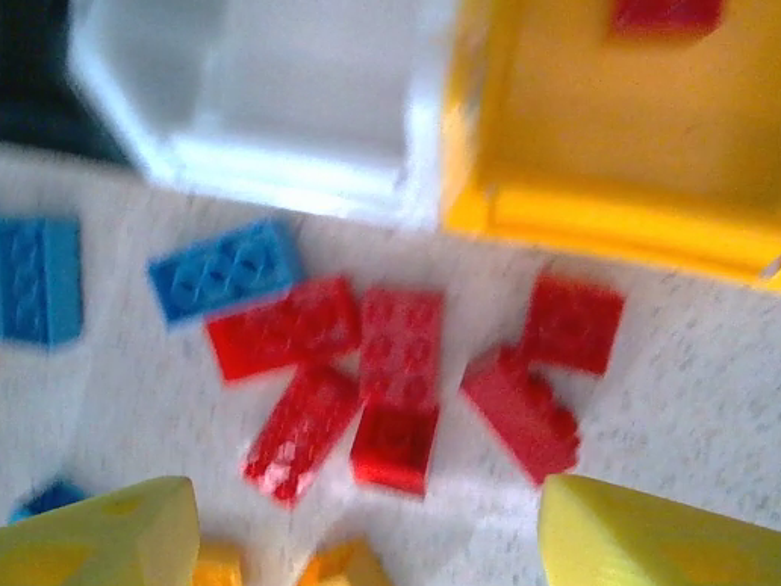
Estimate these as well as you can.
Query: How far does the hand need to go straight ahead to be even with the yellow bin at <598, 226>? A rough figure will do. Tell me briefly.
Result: About 11 cm, forward only.
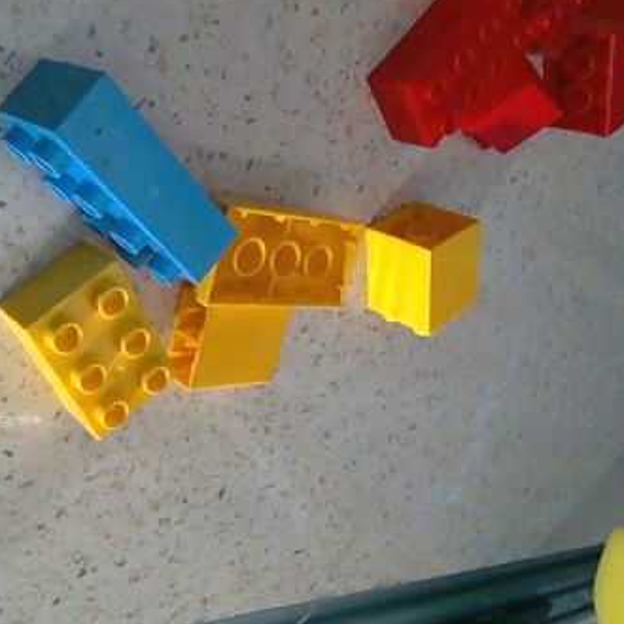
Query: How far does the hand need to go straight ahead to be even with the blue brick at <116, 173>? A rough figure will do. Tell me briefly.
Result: About 10 cm, forward only.
